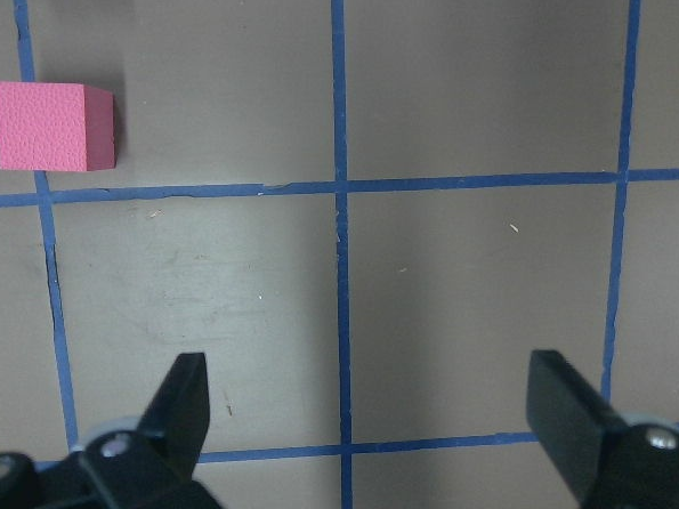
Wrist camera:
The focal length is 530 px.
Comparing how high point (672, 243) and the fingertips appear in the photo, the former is higher.
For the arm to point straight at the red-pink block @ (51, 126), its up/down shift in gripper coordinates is 0.07 m up.
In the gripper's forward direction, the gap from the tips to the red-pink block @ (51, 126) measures 0.22 m.
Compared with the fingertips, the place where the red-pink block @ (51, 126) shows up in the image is higher.
